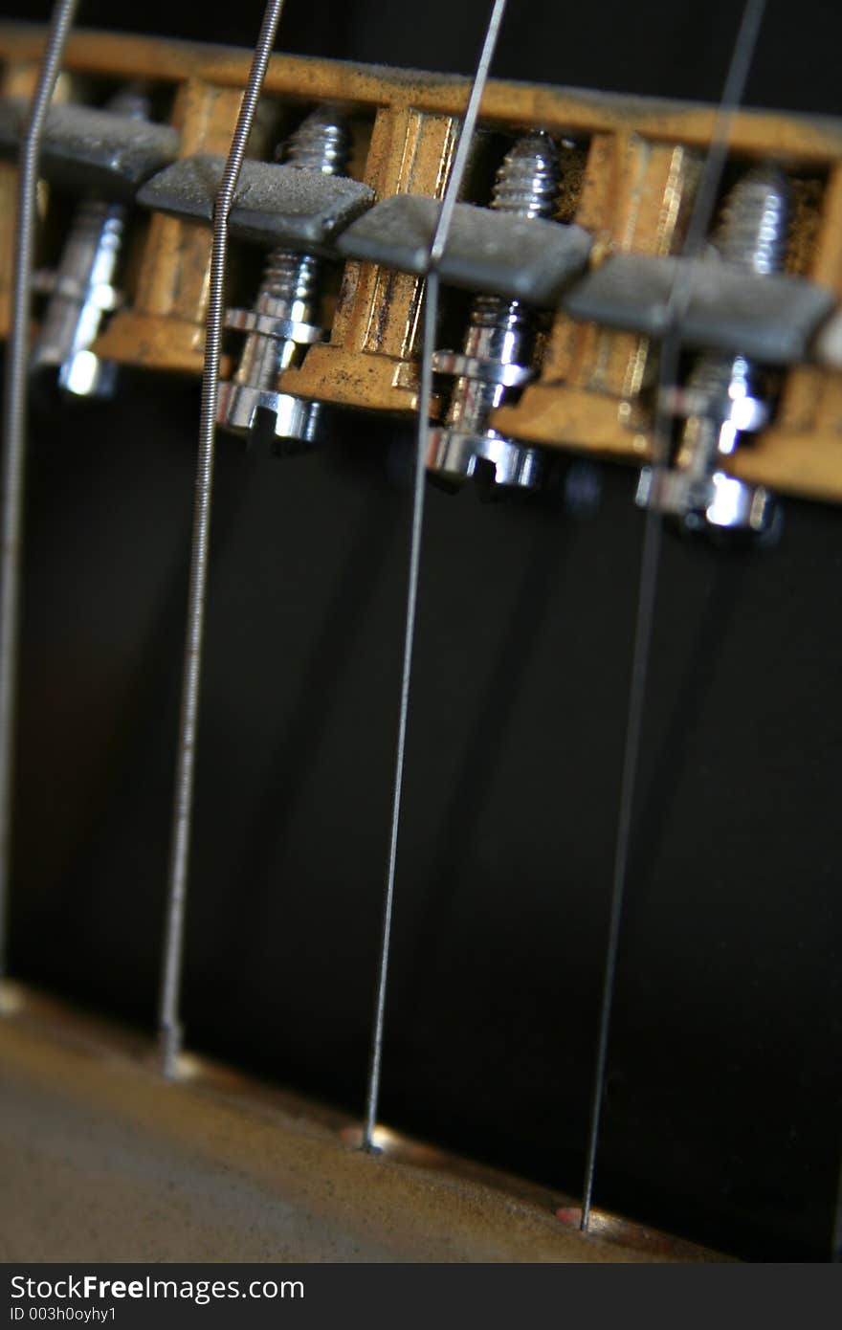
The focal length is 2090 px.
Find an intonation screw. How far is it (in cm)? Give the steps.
Pixel: (725, 382)
Edges: (698, 528), (765, 166)
Apparent span = sqrt((765 - 698)**2 + (528 - 166)**2) = 368 px
Physical span ~ 1.5 cm
Distance = focal length * physical span / apparent span = 2090 * 1.5 / 368 = 8.5 cm
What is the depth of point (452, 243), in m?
0.086
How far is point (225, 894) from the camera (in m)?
0.107
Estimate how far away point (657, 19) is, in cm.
9.4
